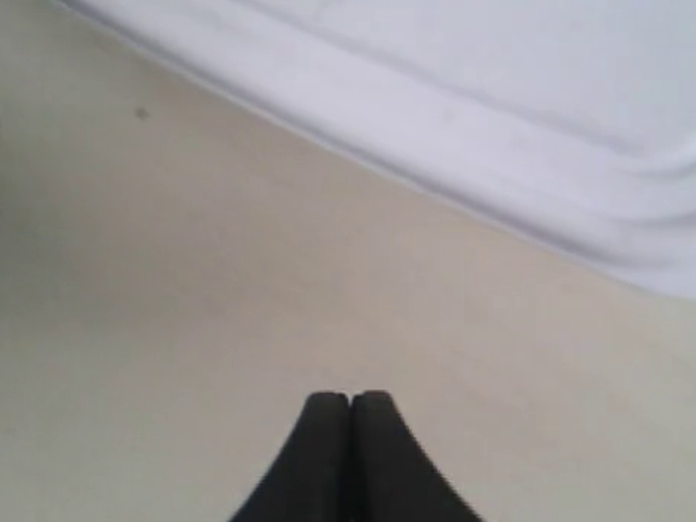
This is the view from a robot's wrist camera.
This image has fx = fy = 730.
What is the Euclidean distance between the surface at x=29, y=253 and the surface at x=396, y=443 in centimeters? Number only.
18

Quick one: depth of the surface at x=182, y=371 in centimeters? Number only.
21

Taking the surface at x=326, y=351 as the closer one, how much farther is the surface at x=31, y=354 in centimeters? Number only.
4

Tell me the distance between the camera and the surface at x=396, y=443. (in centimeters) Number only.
10

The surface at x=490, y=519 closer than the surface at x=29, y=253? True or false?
True.

